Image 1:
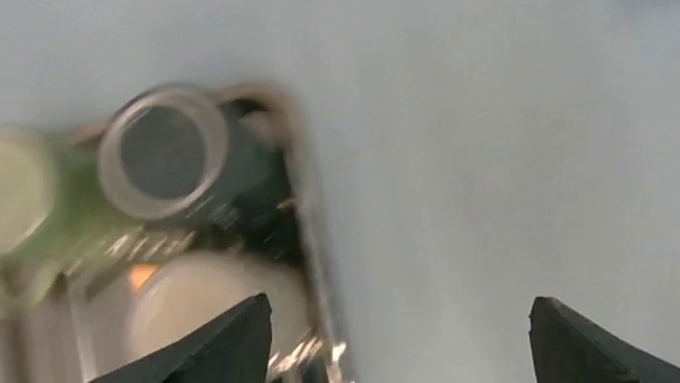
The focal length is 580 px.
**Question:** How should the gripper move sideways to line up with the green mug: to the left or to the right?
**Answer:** left

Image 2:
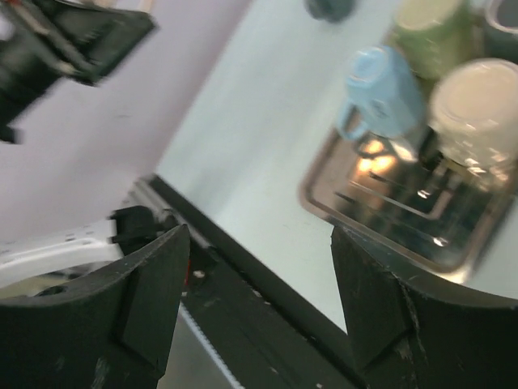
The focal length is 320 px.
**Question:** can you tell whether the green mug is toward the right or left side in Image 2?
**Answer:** right

